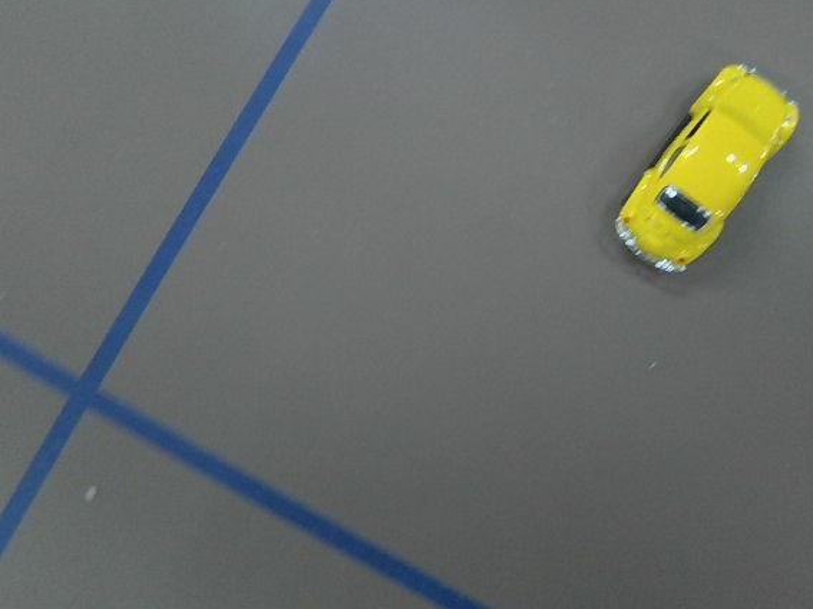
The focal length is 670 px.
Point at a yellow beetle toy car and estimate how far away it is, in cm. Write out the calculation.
Pixel: (740, 121)
Opposite edges: (641, 259), (769, 82)
Size in pixels = √((769 − 641)² + (259 − 82)²) = 218 px
Real size ≈ 10.3 cm
Depth = focal length × real size / size in pixels = 670 × 10.3 / 218 = 31.7 cm
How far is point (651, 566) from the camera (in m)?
0.303
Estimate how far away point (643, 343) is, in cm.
31.8
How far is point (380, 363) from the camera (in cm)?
31.9
